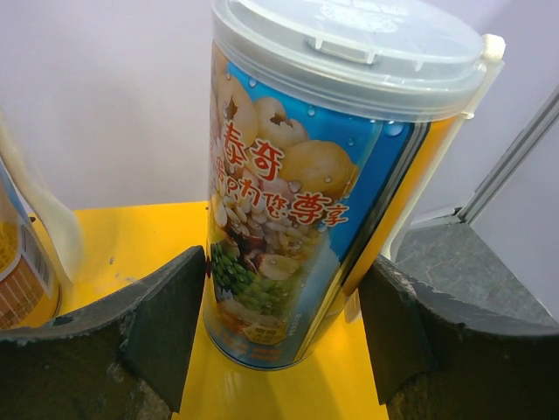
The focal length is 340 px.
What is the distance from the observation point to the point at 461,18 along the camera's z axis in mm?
432

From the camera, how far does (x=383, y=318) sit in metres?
0.10

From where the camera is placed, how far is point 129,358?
0.08 metres

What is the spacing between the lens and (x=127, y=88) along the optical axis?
355mm

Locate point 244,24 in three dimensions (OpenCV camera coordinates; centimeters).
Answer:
(-0.8, -3.5, 6.4)

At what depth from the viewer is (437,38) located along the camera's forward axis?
7.2cm

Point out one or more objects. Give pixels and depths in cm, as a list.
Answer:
- yellow bench (132,237): 19.5 cm

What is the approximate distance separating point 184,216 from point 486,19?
0.48m

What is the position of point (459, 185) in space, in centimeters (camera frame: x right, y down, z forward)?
(39.2, -5.2, 75.9)

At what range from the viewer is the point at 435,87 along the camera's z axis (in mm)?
63

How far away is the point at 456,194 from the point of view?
781mm

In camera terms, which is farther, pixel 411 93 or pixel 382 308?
pixel 382 308

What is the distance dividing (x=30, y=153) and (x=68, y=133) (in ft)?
0.16

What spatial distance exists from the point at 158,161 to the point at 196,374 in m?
0.33

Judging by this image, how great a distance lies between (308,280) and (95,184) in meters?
0.40

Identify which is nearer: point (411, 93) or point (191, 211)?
point (411, 93)

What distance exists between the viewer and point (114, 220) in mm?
200

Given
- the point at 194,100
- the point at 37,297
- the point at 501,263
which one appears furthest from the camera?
the point at 501,263
